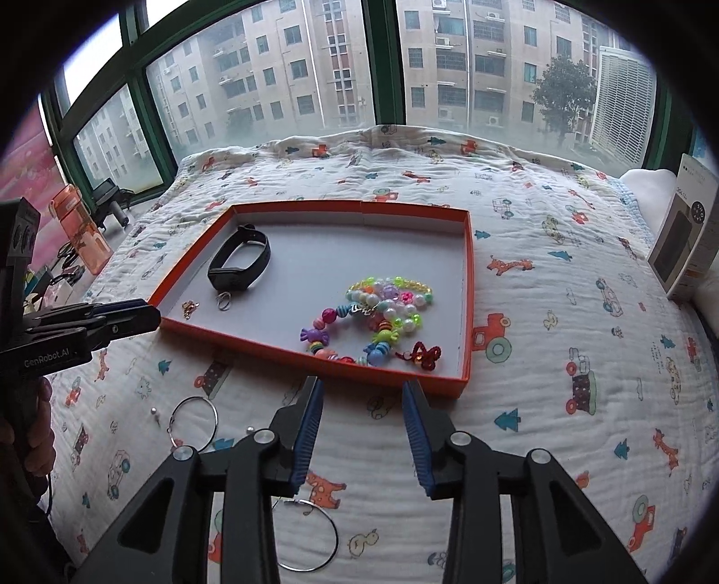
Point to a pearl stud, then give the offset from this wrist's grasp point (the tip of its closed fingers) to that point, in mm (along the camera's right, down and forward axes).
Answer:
(154, 411), offset (-176, 49, 45)

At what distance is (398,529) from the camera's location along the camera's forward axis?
120 mm

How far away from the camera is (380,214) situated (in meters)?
0.290

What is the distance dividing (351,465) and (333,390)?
0.054 meters

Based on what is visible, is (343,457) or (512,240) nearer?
(343,457)

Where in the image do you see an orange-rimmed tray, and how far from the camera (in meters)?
(468, 288), 0.205 meters

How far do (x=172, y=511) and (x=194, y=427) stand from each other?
0.157 m

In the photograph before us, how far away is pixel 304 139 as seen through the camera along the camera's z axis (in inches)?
18.23

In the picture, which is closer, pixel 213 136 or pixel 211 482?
pixel 211 482

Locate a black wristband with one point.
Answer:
(238, 265)

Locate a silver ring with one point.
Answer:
(224, 300)

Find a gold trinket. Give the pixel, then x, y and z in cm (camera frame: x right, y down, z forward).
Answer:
(190,309), at (-17.9, -0.2, 25.1)

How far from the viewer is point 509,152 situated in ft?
1.303

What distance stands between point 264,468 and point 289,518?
10.4cm

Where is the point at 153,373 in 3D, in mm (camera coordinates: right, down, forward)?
(-199, 60, 205)

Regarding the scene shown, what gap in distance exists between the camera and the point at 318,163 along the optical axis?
446 millimetres

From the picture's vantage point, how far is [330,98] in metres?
0.419

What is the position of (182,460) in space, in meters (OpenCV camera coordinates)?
(-0.053, 0.044, 0.060)

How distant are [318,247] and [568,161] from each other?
496 millimetres

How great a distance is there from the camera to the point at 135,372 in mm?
207

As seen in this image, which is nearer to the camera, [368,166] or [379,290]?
[379,290]

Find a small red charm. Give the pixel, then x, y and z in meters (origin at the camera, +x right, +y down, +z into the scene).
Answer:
(423, 355), at (0.042, 0.030, 0.181)

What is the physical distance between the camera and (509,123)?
379mm
